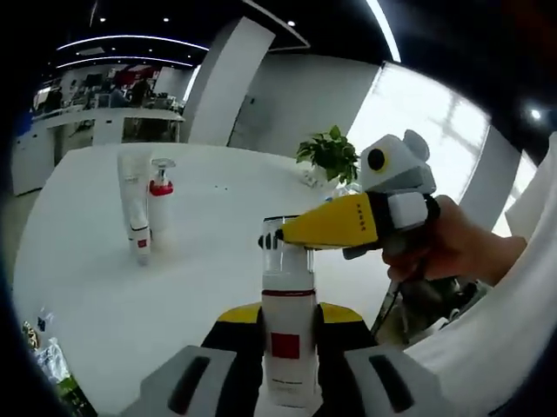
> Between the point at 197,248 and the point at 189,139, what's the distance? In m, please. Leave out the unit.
2.50
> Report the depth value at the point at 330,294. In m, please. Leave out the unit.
0.37
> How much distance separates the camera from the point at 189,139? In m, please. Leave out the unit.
2.17
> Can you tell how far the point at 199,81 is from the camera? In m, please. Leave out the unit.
1.88
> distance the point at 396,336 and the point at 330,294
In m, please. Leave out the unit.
1.54
